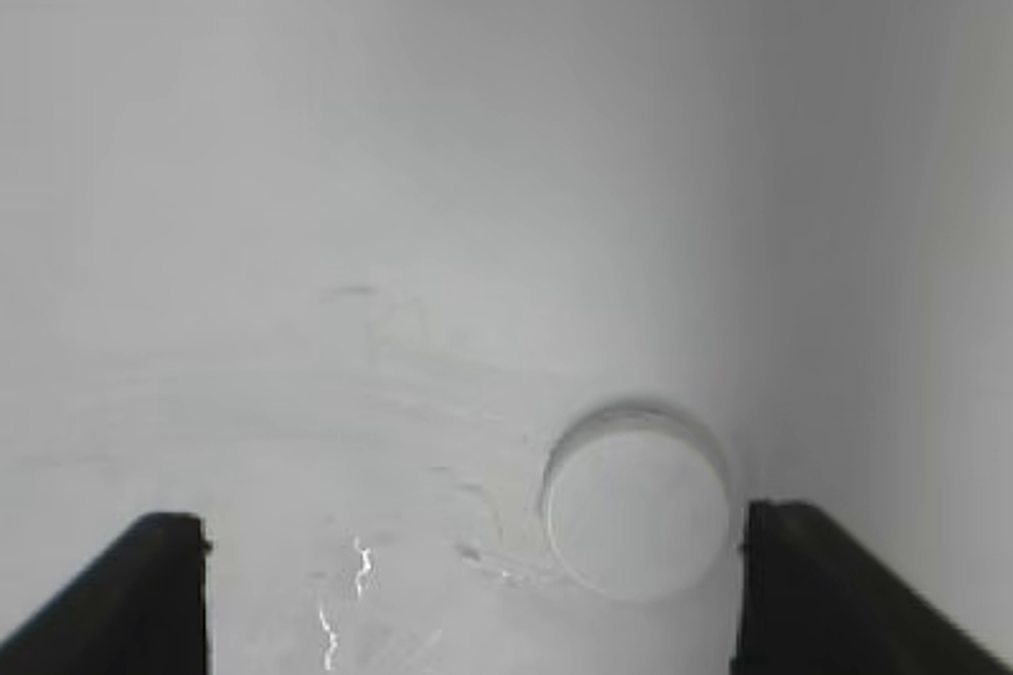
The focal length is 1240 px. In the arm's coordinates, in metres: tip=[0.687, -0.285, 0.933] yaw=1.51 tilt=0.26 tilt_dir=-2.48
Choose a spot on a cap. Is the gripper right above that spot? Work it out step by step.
Cap: pixel (638, 508)
Going straight down, the gripper lands at: (579, 314)
Offset right in the picture ~ 0.012 m
Offset up in the picture ~ -0.040 m
Picture right, in the arm's axes = (cos(yaw), sin(yaw)) = (cos(1.51), sin(1.51)) = (0.061, 0.998)
Picture up, in the arm's axes = (-sin(yaw), cos(yaw)) = (-0.998, 0.061)
Move = offset right * picture right + offset up * picture up = 0.012 * (0.061, 0.998) + (-0.040) * (-0.998, 0.061) = (0.041, 0.010) m
Goal = tip + move = (0.687, -0.285) + (0.041, 0.010) = (0.728, -0.275) m
Distance to move = sqrt(0.041**2 + 0.010**2) = 0.042 m
Lined up (within 0.02 m)? 0.042 >= 0.02, so no
